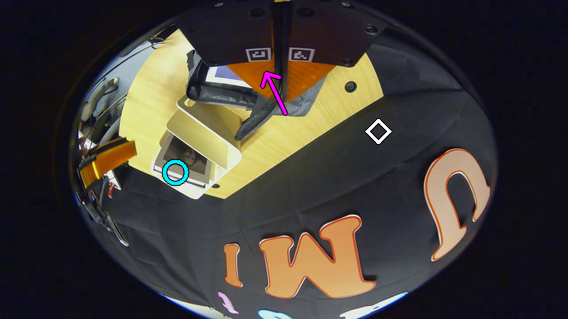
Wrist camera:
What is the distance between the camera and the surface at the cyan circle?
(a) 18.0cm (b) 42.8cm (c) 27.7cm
(c)
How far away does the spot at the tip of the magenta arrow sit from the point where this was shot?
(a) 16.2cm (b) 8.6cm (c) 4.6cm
(b)
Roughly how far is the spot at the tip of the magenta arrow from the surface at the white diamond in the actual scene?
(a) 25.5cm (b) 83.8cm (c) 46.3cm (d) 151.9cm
(c)
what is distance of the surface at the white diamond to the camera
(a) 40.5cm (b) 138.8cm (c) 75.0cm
(a)
